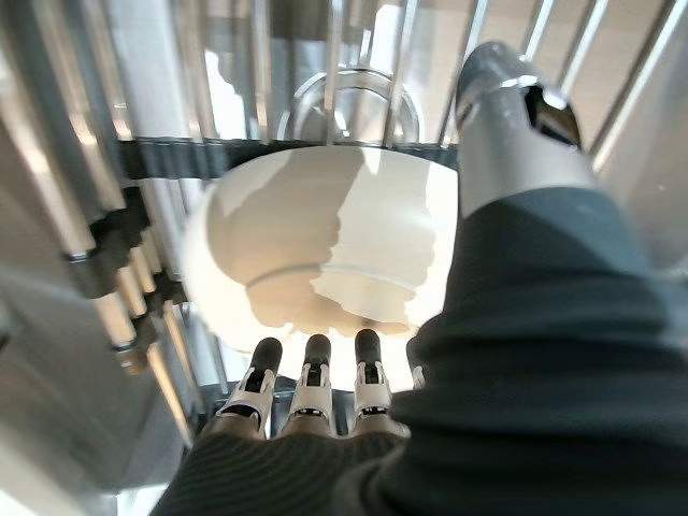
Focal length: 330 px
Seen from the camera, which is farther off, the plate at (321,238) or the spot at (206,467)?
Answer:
The plate at (321,238)
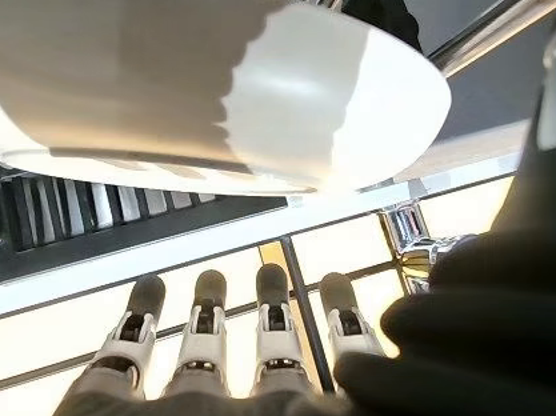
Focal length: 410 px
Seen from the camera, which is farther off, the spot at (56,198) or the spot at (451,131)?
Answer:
The spot at (451,131)
